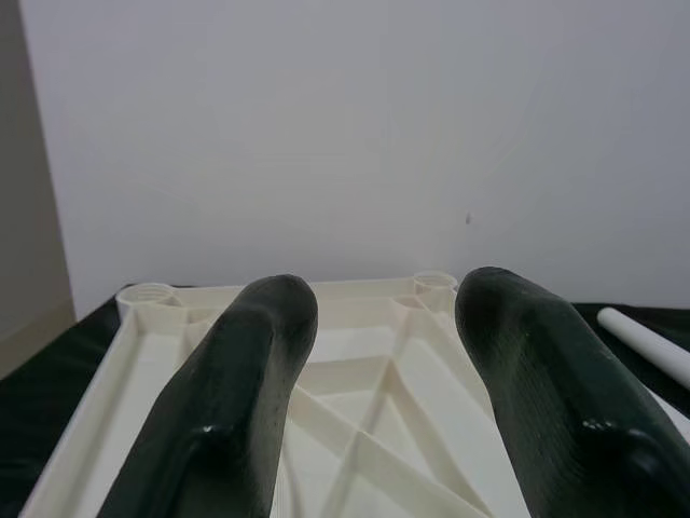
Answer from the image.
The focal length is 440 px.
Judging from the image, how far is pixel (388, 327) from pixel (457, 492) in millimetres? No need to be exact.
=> 209
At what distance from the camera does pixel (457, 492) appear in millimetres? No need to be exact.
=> 265
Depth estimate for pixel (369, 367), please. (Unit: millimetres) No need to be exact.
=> 386
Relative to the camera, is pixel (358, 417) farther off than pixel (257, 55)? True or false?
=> False.
